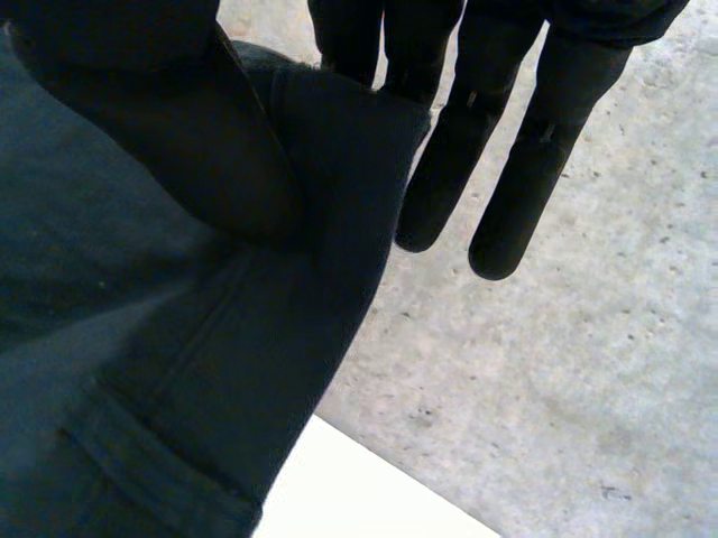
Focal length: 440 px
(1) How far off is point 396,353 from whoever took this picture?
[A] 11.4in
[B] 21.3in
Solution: [B] 21.3in
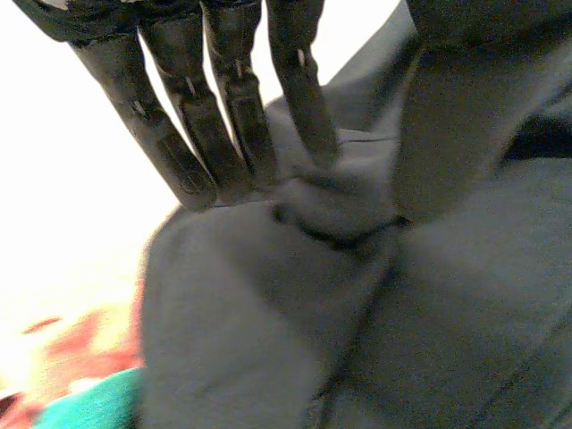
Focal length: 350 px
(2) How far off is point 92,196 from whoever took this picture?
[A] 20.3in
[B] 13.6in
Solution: [A] 20.3in
